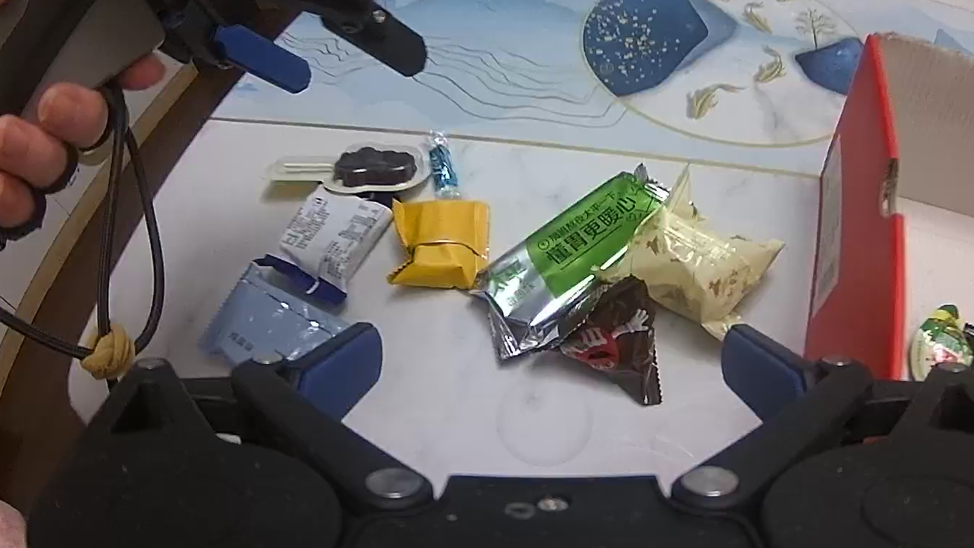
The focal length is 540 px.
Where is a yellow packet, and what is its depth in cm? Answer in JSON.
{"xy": [440, 252], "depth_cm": 27.4}
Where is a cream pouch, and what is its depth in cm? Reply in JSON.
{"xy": [703, 268], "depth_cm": 22.7}
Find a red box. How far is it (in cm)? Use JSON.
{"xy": [854, 218], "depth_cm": 21.2}
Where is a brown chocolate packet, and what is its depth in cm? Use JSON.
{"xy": [624, 347], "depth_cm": 22.7}
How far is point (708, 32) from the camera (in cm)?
41.3
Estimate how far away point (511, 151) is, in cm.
34.5
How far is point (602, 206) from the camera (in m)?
0.284
